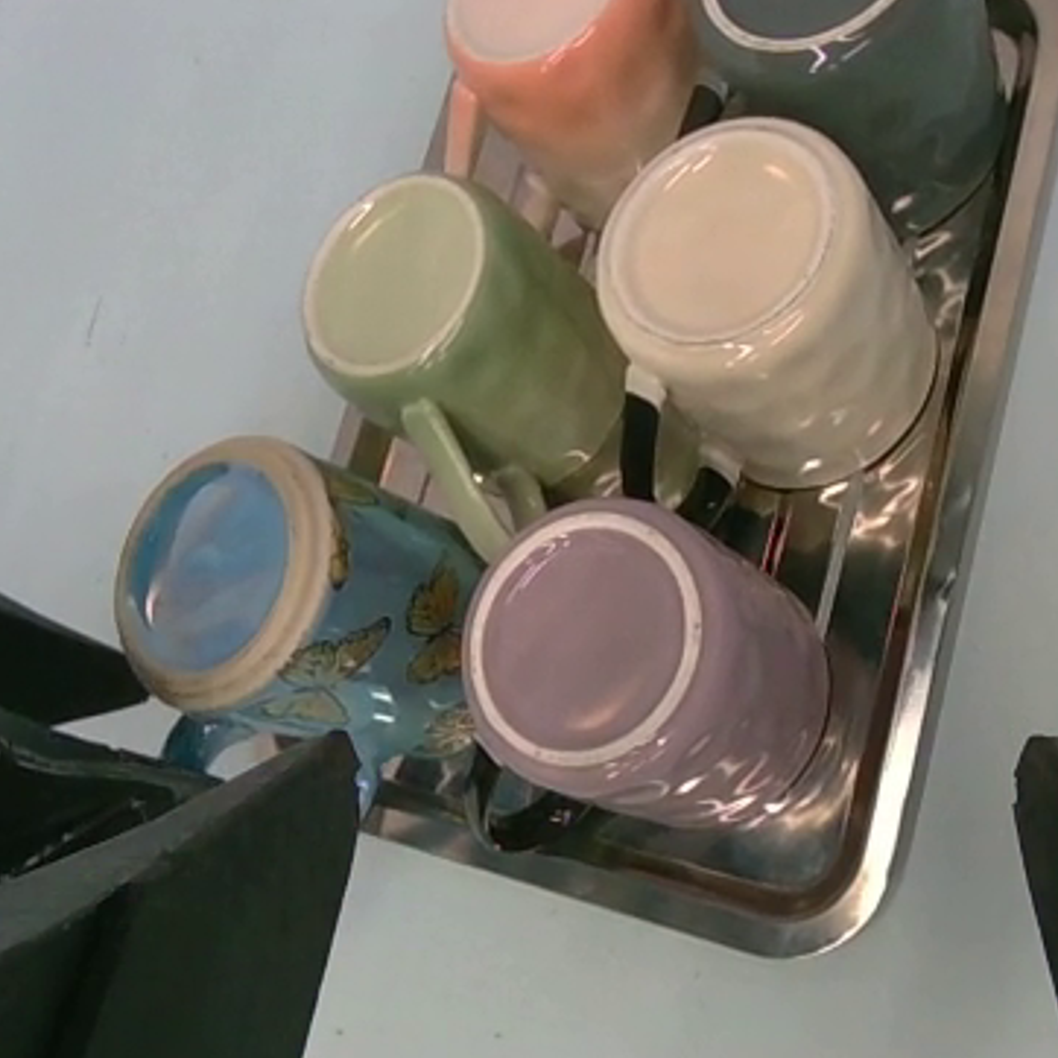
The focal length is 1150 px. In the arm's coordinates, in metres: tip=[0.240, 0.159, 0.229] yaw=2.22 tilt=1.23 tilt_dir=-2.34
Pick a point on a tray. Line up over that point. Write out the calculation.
Tray: at (872, 550)
Spot straight below the gripper: (988, 888)
Offset right in the picture ≈ -0.027 m
Offset up in the picture ≈ 0.107 m
Picture right, in the arm's axes = (cos(yaw), sin(yaw)) = (cos(2.22), sin(2.22)) = (-0.605, 0.797)
Picture up, in the arm's axes = (-sin(yaw), cos(yaw)) = (-0.797, -0.605)
Move = offset right · picture right + offset up · picture up = -0.027 · (-0.605, 0.797) + 0.107 · (-0.797, -0.605) = (-0.069, -0.086) m
Target = tip + move = (0.240, 0.159) + (-0.069, -0.086) = (0.171, 0.073) m
Length of the move = √((-0.069)² + (-0.086)²) = 0.110 m
Already lined up (within 0.02 m)? 0.110 ≥ 0.02, so no
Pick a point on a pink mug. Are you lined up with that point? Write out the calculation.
Pink mug: at (574, 54)
Spot straight below the gripper: (988, 888)
Offset right in the picture ≈ -0.087 m
Offset up in the picture ≈ 0.251 m
Picture right, in the arm's axes = (cos(yaw), sin(yaw)) = (cos(2.22), sin(2.22)) = (-0.605, 0.797)
Picture up, in the arm's axes = (-sin(yaw), cos(yaw)) = (-0.797, -0.605)
Move = offset right · picture right + offset up · picture up = -0.087 · (-0.605, 0.797) + 0.251 · (-0.797, -0.605) = (-0.147, -0.221) m
Target = tip + move = (0.240, 0.159) + (-0.147, -0.221) = (0.093, -0.062) m
Length of the move = √((-0.147)² + (-0.221)²) = 0.265 m
Lined up (within 0.02 m)? 0.265 ≥ 0.02, so no
